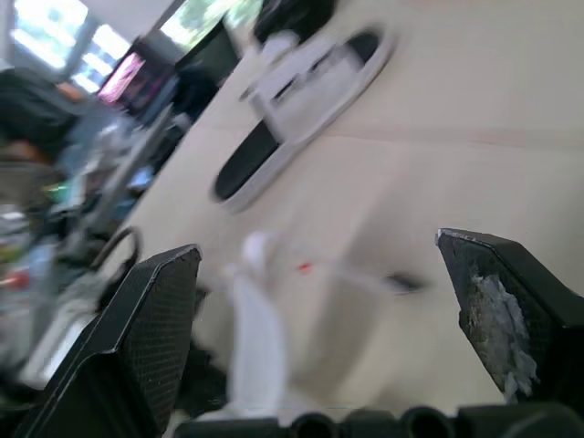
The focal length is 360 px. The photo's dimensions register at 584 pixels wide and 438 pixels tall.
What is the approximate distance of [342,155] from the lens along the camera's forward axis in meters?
0.33

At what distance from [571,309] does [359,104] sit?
322 mm

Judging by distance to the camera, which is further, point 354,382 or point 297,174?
point 297,174

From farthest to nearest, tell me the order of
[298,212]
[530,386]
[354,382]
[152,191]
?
[152,191]
[298,212]
[354,382]
[530,386]

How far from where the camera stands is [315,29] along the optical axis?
0.51 meters

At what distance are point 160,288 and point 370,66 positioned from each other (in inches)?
12.52

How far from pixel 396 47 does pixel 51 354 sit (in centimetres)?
38.2

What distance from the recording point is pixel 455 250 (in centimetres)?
9.0

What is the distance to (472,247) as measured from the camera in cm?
8.2

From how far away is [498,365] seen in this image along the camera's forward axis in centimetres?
7.3

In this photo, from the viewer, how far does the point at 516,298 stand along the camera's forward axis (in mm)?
66

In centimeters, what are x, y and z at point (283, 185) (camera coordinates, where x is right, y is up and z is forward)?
(-1.2, 3.8, 36.9)

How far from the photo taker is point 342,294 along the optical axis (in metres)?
0.24

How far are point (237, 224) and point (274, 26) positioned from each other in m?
0.31

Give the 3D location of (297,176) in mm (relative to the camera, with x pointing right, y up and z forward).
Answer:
(3, 46, 358)

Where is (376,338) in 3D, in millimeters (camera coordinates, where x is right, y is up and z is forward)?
(46, -67, 202)

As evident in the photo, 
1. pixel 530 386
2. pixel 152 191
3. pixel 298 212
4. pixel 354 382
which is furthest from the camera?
pixel 152 191

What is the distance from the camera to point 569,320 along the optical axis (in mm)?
58

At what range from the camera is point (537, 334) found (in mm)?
62

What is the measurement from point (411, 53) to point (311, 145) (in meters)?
0.13

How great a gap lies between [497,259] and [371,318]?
0.488 feet

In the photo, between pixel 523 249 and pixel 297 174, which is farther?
pixel 297 174

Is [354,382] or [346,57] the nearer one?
[354,382]
